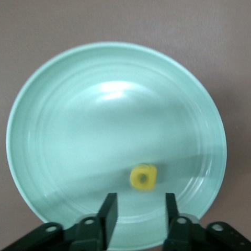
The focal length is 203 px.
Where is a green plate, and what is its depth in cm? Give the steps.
Location: (62, 130)
Edges: (15, 99), (220, 187)
Size in pixels = √((220 − 15)² + (187 − 99)²) = 223 px
Physical size ≈ 19.5 cm
Depth = focal length × physical size / size in pixels = 203 × 19.5 / 223 = 17.8 cm
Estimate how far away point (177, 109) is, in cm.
18.5
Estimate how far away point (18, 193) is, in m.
0.22
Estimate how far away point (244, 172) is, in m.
0.21
